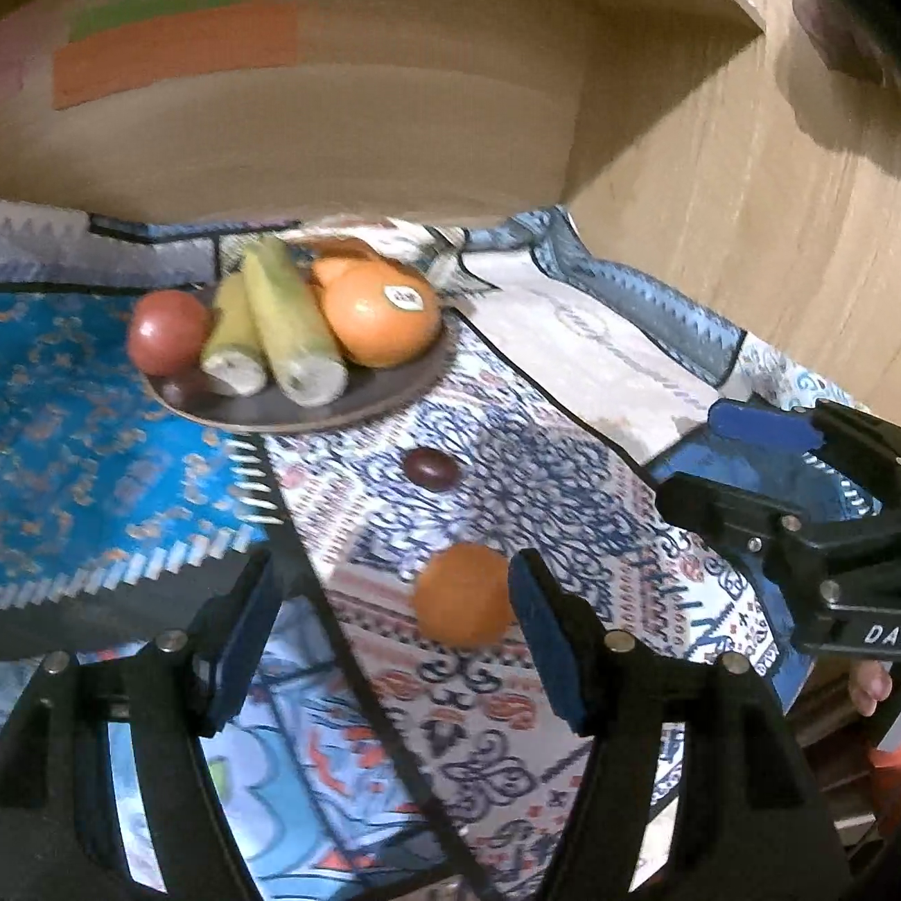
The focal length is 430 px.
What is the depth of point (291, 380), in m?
0.200
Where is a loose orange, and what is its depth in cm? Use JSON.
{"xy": [461, 595], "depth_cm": 12.8}
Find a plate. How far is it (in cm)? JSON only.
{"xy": [286, 409], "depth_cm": 21.6}
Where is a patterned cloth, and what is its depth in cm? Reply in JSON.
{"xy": [536, 444], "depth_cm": 21.9}
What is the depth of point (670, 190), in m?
0.287
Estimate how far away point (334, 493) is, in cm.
19.1
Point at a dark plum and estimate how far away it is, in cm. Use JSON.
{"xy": [432, 468], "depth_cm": 18.9}
